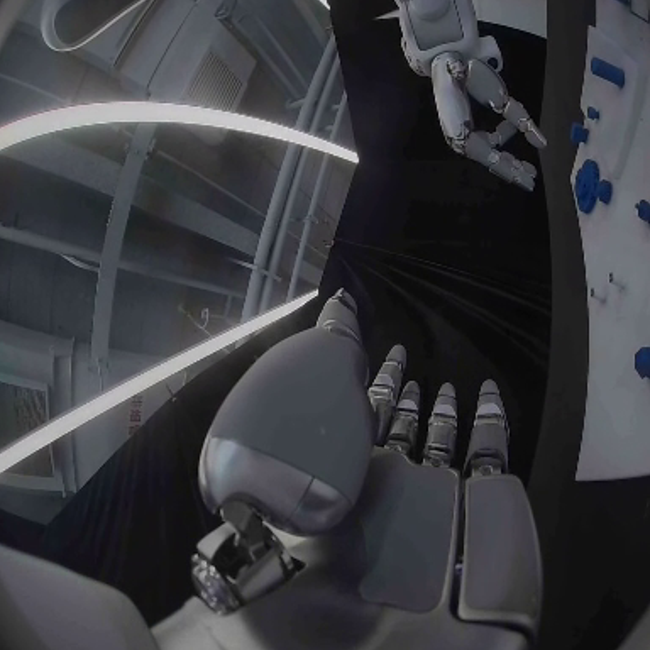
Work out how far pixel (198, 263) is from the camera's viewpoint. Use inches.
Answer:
~86.3 inches
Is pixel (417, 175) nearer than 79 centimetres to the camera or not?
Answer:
no
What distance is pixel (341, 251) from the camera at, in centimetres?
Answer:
~149.5 centimetres
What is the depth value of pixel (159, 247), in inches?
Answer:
~73.2 inches
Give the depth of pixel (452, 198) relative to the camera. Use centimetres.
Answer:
~110.8 centimetres
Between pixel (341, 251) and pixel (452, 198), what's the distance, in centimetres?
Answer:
~74.9 centimetres
